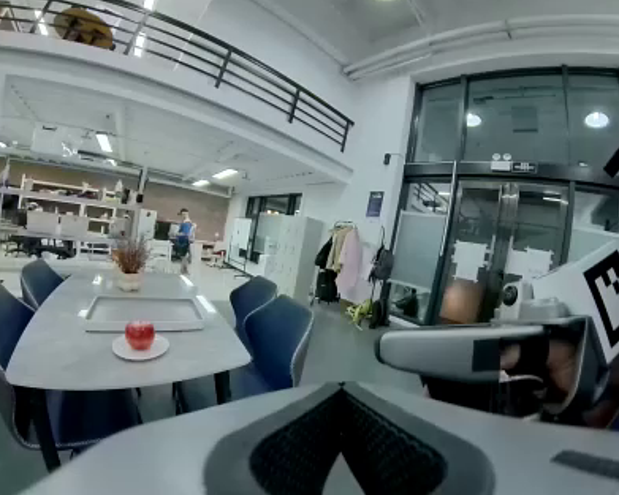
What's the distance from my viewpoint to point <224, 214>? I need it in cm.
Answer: 659.5 cm or so.
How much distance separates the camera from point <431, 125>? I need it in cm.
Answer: It's roughly 358.7 cm from the lens.
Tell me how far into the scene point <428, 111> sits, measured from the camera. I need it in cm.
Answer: Roughly 366.2 cm.
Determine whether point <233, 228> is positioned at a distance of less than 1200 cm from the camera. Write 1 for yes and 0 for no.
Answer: 1
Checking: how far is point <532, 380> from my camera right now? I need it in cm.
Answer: The depth is 9.1 cm.
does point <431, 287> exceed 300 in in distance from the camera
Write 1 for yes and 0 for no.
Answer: 0
